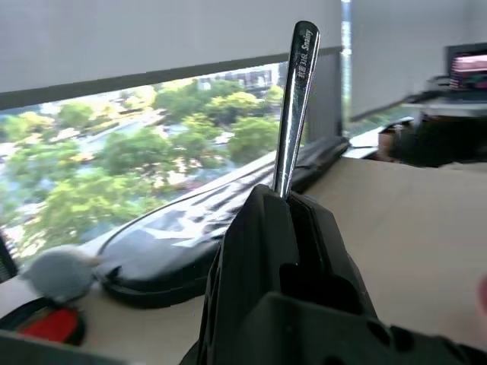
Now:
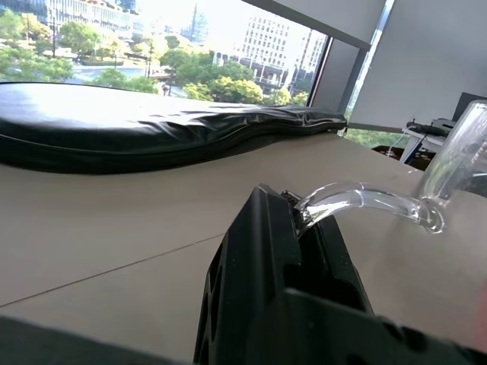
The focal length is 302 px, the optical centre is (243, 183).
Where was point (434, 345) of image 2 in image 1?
on the gripper
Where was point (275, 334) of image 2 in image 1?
on the gripper
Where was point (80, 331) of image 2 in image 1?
out of view
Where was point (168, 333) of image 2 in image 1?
out of view
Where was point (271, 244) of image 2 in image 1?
on the gripper
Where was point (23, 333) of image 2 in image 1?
on the gripper
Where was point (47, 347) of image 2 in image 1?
on the gripper
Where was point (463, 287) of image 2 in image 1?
out of view
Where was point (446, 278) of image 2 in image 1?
out of view
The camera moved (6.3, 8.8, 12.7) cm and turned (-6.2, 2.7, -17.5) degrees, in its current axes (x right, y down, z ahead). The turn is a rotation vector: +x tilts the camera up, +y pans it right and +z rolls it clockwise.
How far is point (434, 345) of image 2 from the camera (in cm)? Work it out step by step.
Same point in image 1: it moves with the camera, so can't triangulate
Depth by eye ≈ 5.1 cm
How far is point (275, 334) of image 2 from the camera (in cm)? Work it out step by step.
Same point in image 1: it moves with the camera, so can't triangulate
Depth by eye ≈ 4.8 cm
